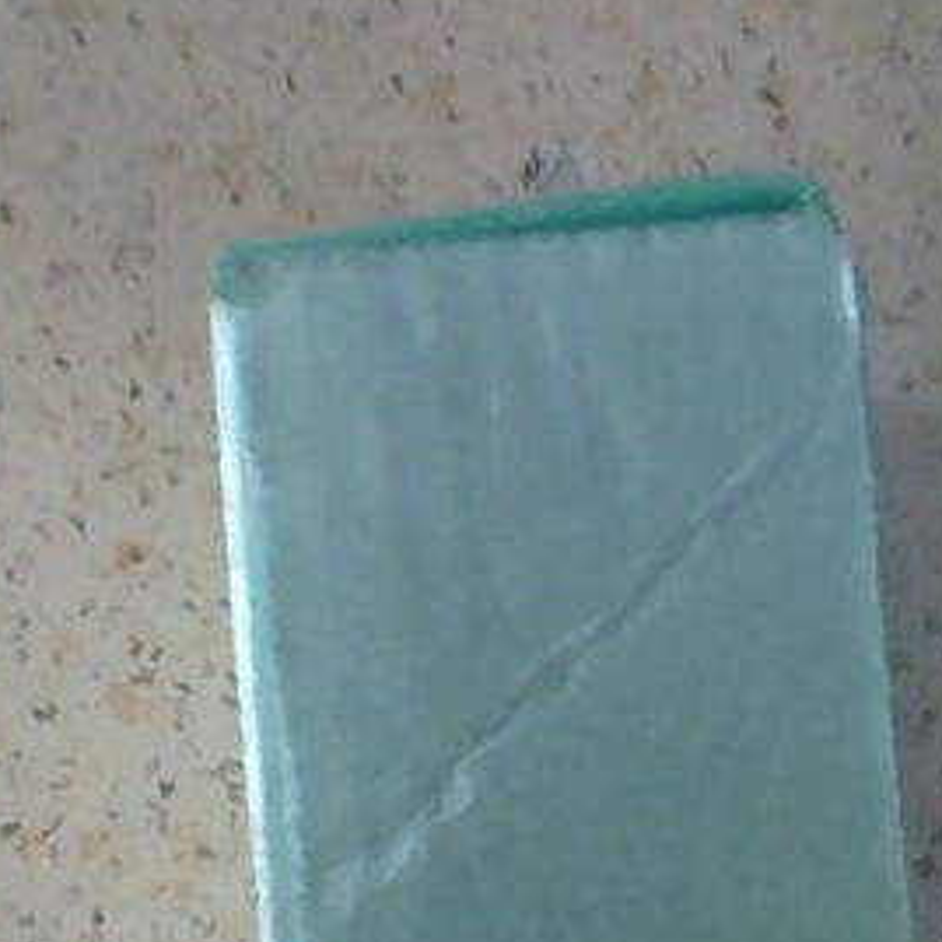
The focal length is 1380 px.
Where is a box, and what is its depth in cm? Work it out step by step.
Pixel: (569, 786)
Edge pixels: (255, 844), (897, 791)
Size in pixels = √((897 − 255)² + (844 − 791)²) = 644 px
Physical size ≈ 4.1 cm
Depth = focal length × physical size / size in pixels = 1380 × 4.1 / 644 = 8.8 cm
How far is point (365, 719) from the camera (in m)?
0.087
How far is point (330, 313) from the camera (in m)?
0.088
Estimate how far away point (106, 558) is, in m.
0.192
